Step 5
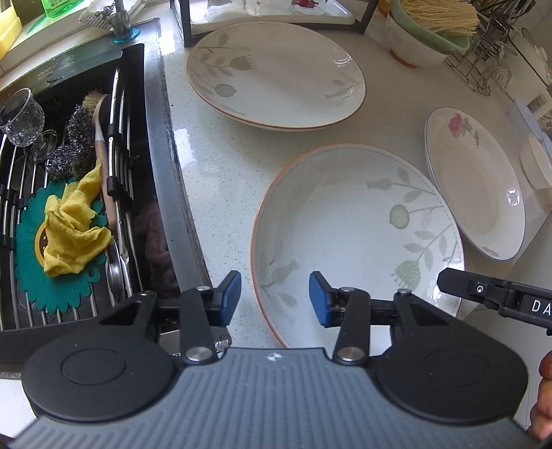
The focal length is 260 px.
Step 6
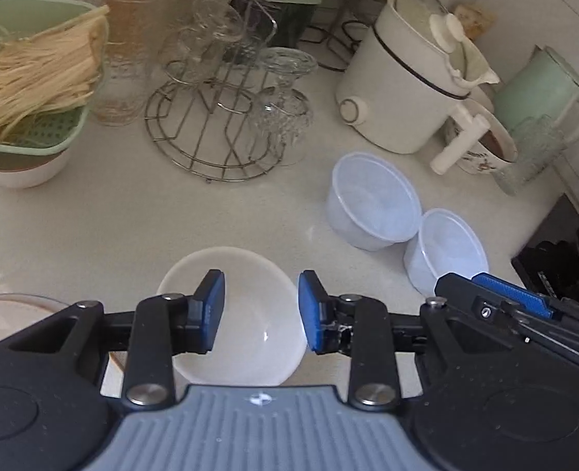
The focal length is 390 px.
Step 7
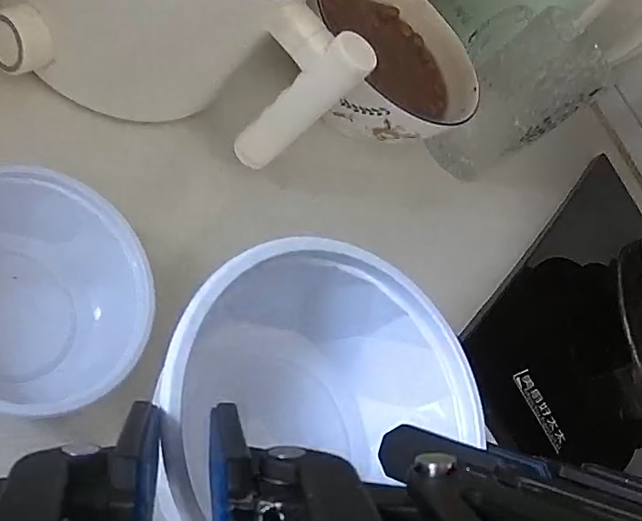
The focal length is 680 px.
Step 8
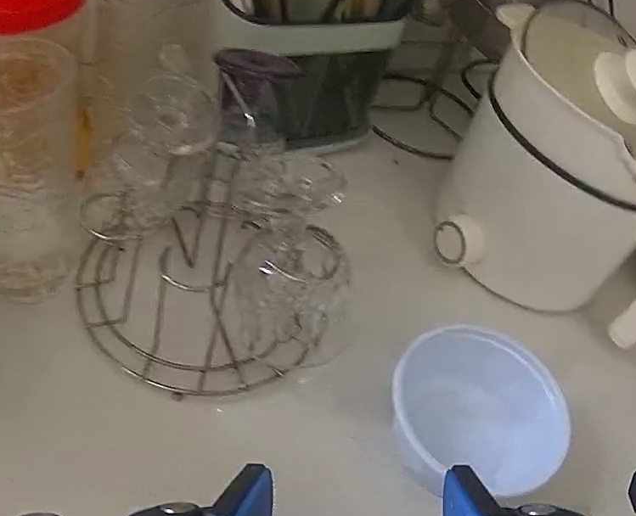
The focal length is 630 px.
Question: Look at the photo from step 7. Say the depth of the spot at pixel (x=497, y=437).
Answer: 0.477 m

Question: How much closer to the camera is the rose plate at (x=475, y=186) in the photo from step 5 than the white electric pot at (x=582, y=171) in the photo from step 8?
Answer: 0.131 m

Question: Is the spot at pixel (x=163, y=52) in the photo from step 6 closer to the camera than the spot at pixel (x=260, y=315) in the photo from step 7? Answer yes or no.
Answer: no

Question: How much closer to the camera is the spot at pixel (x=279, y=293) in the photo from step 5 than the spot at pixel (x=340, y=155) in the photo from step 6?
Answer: 0.336 m

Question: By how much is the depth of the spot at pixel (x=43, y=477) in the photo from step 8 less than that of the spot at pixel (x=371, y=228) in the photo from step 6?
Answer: 0.134 m

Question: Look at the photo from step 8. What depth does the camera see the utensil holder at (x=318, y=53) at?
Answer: 0.463 m

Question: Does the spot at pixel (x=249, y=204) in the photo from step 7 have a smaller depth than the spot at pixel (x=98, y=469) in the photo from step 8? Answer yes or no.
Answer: no

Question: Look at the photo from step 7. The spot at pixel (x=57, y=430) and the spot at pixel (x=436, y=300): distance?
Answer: 0.291 m

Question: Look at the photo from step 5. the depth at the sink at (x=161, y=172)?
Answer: 0.208 m

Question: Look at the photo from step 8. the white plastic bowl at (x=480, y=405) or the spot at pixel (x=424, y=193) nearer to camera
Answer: the white plastic bowl at (x=480, y=405)

